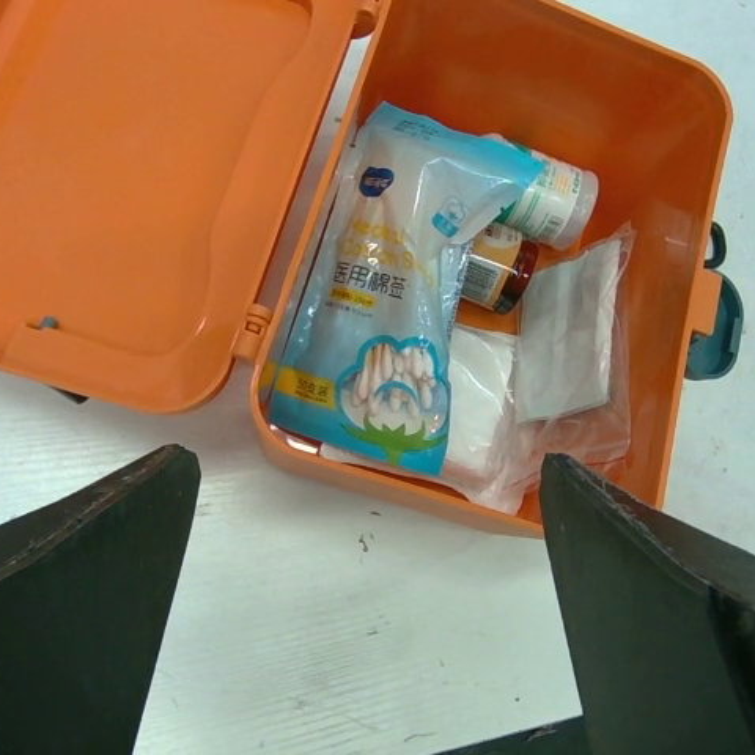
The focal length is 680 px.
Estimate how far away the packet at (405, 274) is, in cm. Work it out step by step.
Physical size: about 15.8 cm
Endpoints: (347, 449), (453, 131)
Apparent size = sqrt((453 - 347)^2 + (449 - 131)^2) = 335 px
Distance = focal length * physical size / apparent size = 680 * 15.8 / 335 = 32.1 cm
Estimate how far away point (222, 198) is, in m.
0.26
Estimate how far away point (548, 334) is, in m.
0.35
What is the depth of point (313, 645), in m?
0.33
